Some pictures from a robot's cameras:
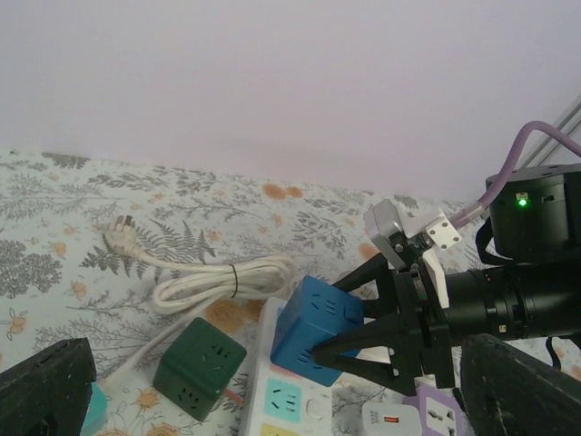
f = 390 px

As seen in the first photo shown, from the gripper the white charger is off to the right.
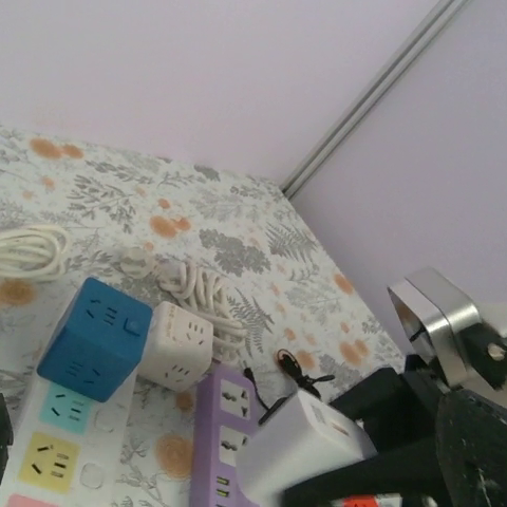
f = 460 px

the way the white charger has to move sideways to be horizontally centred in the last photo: right.
